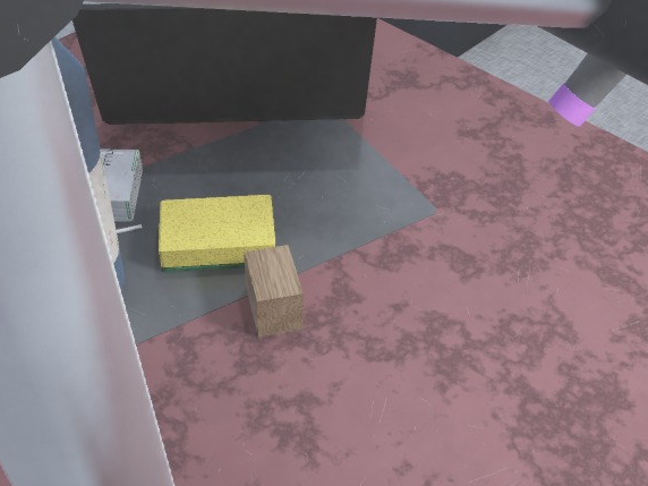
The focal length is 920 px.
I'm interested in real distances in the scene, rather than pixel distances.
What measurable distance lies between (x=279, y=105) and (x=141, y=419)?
655 mm

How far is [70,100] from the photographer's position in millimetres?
709

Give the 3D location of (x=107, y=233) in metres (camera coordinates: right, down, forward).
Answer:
(-0.193, -0.008, 0.823)

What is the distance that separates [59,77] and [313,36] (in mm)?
652

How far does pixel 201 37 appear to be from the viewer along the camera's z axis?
93.8 centimetres

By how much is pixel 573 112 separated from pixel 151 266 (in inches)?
17.24

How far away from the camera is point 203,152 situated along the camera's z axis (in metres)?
1.030

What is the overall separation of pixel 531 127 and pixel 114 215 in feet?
1.594

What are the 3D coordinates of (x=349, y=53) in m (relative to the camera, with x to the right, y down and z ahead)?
(0.027, -0.200, 0.973)

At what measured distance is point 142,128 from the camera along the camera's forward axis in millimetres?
1060

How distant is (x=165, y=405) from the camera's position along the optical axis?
0.790 meters

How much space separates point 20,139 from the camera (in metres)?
0.295

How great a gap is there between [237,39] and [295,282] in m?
0.278

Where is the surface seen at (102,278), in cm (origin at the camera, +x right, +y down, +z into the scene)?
(-8.8, 1.4, 36.9)

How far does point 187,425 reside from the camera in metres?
0.776

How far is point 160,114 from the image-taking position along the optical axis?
105.2cm

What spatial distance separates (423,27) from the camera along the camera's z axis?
7.655 ft

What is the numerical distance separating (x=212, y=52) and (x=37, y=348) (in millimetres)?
649
